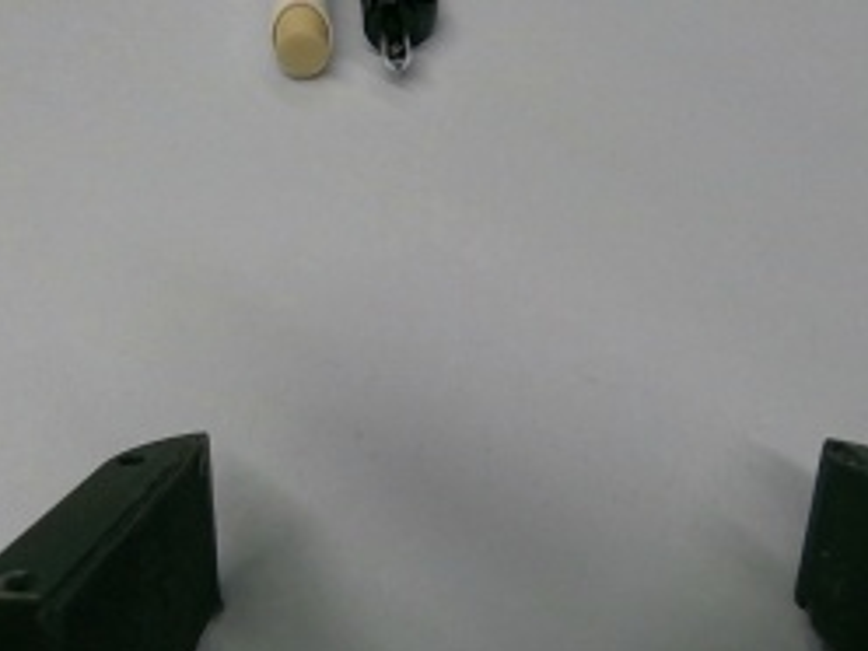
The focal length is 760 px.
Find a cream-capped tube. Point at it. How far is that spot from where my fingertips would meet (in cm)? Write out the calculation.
Where the fingertips would meet: pixel (493, 464), depth ~ 11.2 cm
Cream-capped tube: pixel (306, 43), depth ~ 14.6 cm
Forward = object depth - fingertip depth = 14.6 - 11.2 = 3.4 cm
Right of the fingertips ~ -3.3 cm
Down from the fingertips ~ -7.9 cm
Total distance = sqrt(forward**2 + right**2 + down**2) = sqrt(3.4**2 + (-3.3)**2 + (-7.9)**2) = 9.2 cm
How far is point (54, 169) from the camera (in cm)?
14.2
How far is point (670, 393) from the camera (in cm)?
11.8
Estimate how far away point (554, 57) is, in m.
0.157
